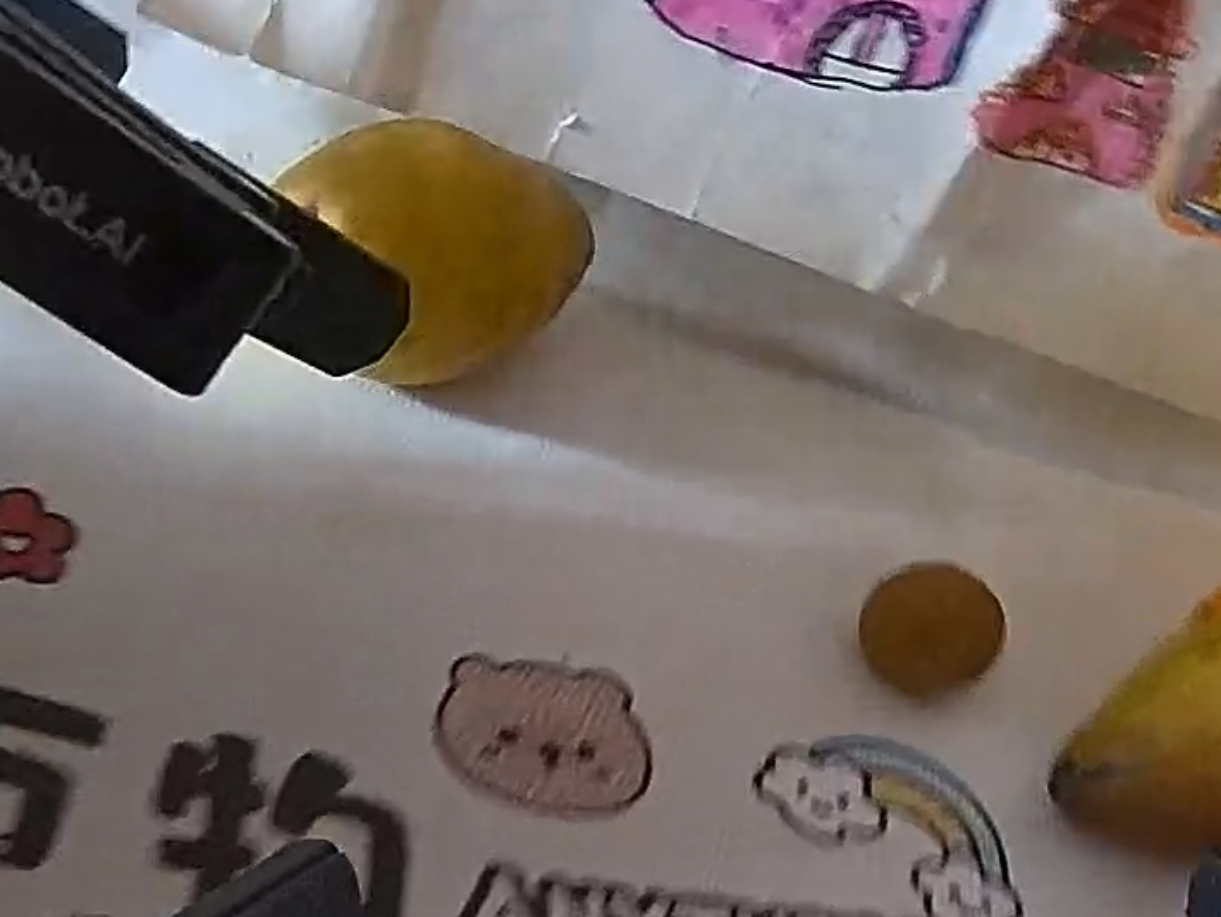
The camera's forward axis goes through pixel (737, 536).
Write the position of the pear relative to the camera as x, y, z, in cm, using the axes x right, y down, z forward.

-5.6, -6.0, 23.9

